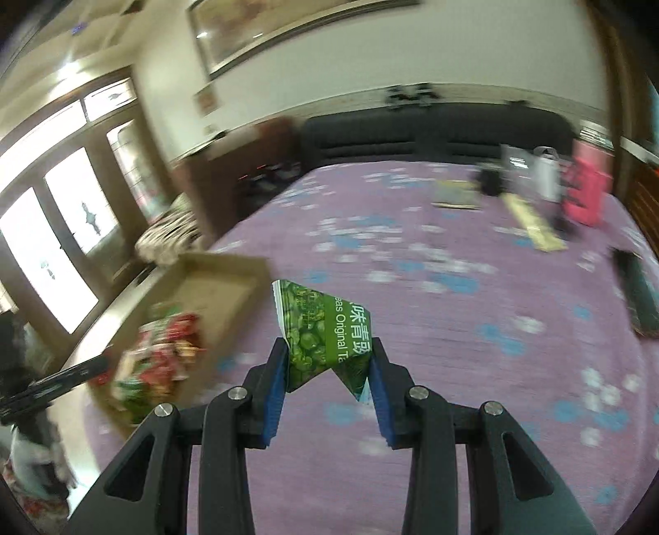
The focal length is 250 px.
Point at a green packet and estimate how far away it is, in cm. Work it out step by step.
Pixel: (325, 331)
Edge pixels: (284, 338), (371, 343)
Apparent span = √((371 - 284)² + (343 - 338)²) = 87 px
Physical span ≈ 3.7 cm
Distance = focal length × physical span / apparent span = 250 × 3.7 / 87 = 10.6 cm
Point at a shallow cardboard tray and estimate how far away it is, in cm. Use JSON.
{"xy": [223, 288], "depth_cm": 36.3}
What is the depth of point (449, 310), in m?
0.245
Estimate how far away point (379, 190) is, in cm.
50.3
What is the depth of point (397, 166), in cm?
58.5
